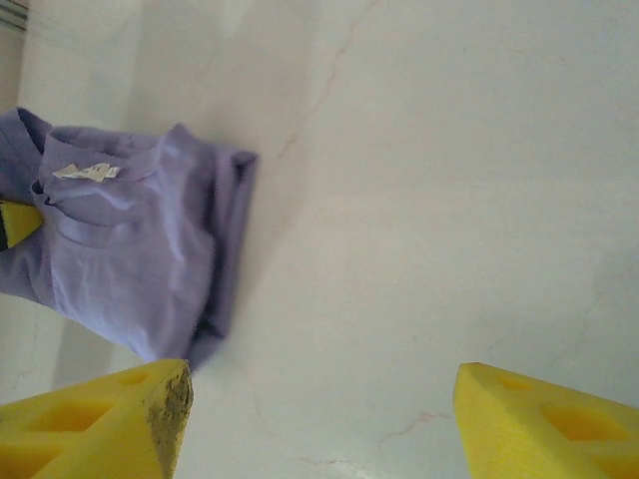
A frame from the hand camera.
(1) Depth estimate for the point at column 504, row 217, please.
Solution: Roughly 160 millimetres
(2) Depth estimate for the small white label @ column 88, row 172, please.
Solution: Roughly 303 millimetres
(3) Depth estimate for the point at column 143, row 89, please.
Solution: Roughly 357 millimetres
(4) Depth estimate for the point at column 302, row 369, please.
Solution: Roughly 216 millimetres
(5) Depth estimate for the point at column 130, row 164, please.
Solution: Roughly 296 millimetres
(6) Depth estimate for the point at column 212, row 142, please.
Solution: Roughly 286 millimetres
